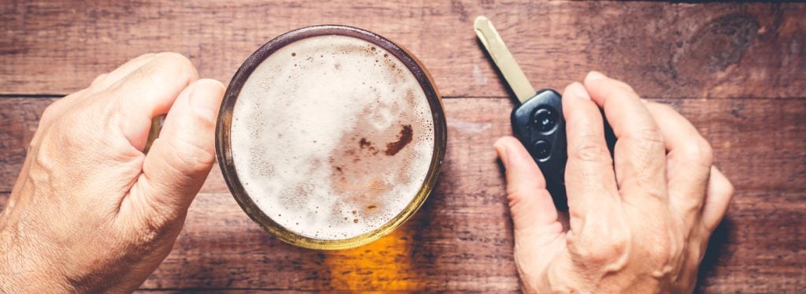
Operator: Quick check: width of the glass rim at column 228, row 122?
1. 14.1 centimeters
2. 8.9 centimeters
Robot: 2.
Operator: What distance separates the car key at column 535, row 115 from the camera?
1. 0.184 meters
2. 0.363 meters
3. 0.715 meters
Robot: 2.
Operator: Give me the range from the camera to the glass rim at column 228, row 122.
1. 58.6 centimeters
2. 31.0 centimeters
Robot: 2.
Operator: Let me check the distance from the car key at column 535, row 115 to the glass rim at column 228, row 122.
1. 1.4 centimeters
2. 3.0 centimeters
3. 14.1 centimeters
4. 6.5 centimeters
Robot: 3.
